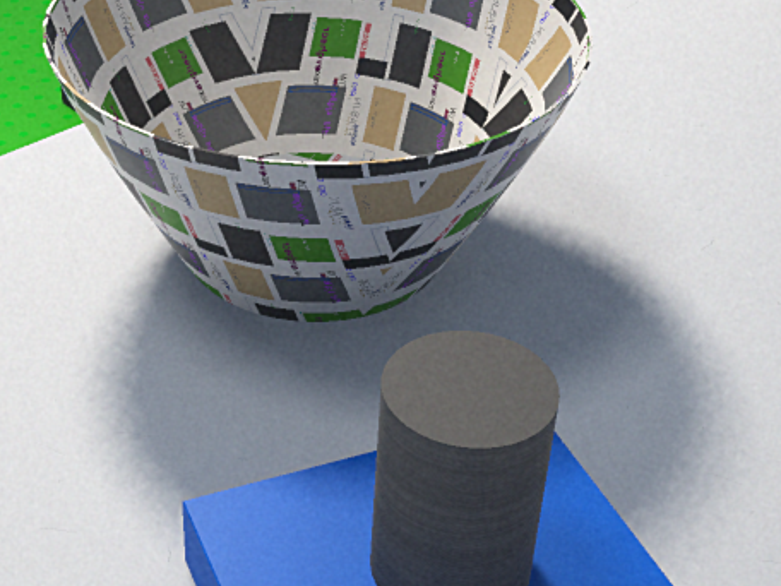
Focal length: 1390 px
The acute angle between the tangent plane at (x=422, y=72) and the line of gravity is 27 degrees.
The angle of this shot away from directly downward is 53 degrees.
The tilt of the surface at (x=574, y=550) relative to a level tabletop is 0 degrees.
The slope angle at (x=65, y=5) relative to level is 70 degrees.
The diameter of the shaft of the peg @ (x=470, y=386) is 0.046 m.
